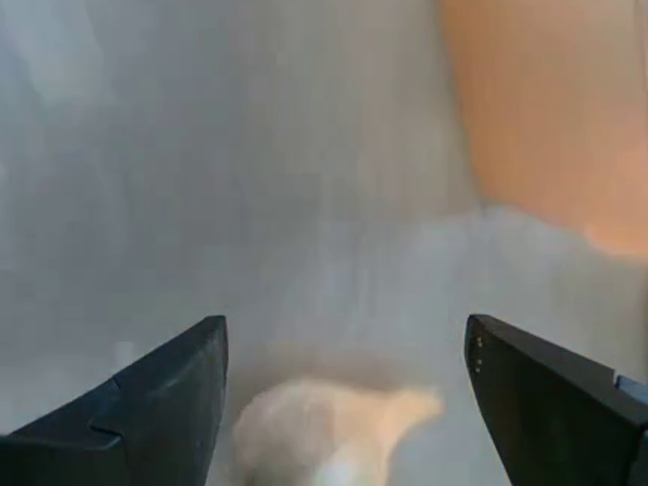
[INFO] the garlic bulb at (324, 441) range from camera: 15.0 cm
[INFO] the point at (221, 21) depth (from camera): 13.1 cm
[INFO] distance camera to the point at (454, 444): 18.3 cm
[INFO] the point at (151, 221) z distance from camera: 13.1 cm
